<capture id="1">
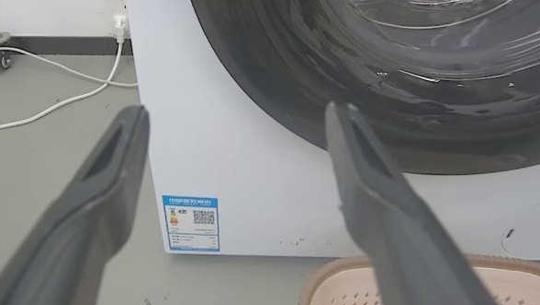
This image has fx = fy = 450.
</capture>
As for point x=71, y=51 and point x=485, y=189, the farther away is point x=71, y=51.
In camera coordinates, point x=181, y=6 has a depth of 382 millimetres.
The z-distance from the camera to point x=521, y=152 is 453 millimetres.
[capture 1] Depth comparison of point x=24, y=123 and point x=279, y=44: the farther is point x=24, y=123.
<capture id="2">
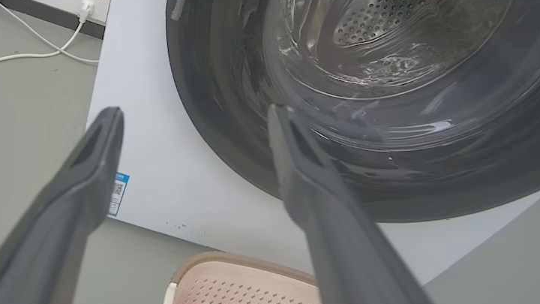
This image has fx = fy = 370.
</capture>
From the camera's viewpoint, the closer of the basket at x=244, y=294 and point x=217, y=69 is point x=217, y=69.
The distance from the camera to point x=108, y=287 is 561 millimetres.
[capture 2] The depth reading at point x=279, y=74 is 430 millimetres.
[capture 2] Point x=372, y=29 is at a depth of 438 millimetres.
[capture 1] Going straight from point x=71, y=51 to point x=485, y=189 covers 1010 millimetres.
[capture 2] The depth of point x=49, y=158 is 661 millimetres.
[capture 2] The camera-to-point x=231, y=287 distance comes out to 547 millimetres.
